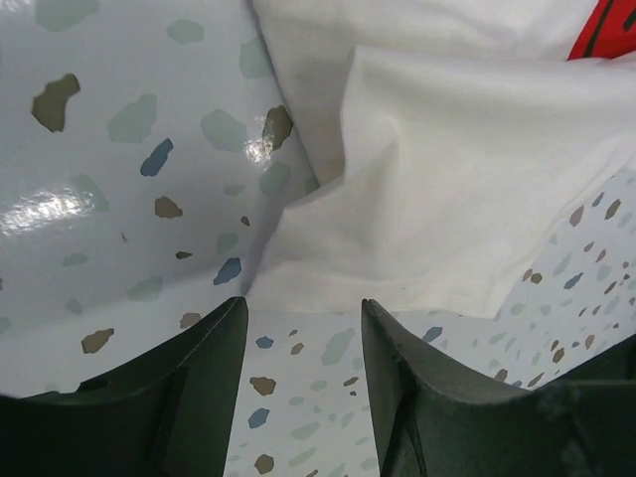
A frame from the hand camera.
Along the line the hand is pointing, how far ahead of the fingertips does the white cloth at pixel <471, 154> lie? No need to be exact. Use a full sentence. The approach depth from the fingertips to the white cloth at pixel <471, 154> is about 7 centimetres.
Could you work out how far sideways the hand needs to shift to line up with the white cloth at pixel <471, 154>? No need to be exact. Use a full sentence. Lining my fingers up with the white cloth at pixel <471, 154> takes a sideways move of 8 centimetres to the right.
